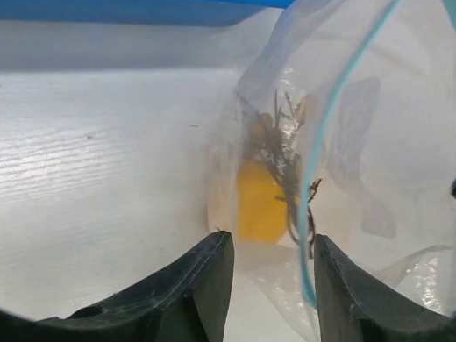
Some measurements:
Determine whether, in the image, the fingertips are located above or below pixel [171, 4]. below
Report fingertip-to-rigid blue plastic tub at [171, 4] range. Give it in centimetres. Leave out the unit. 23.3
